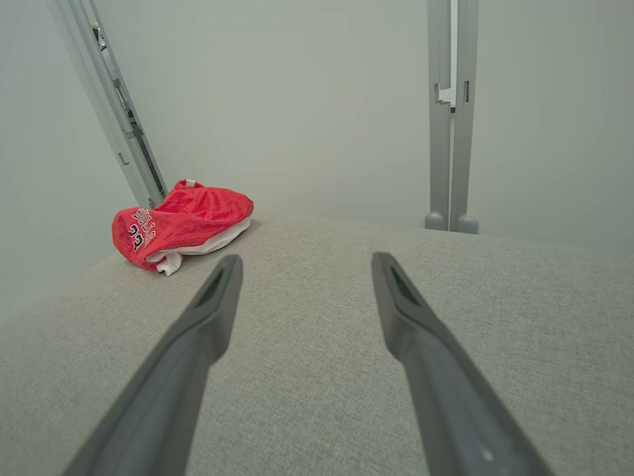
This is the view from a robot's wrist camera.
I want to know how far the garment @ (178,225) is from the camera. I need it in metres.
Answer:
approx. 0.426 metres
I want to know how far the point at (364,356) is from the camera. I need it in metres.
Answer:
approx. 0.265 metres
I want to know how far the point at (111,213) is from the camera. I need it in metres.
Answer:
approx. 0.919 metres
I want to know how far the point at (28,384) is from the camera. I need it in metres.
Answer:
approx. 0.314 metres
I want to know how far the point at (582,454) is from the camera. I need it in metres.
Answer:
approx. 0.183 metres
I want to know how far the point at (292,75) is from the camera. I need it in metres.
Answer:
approx. 0.755 metres
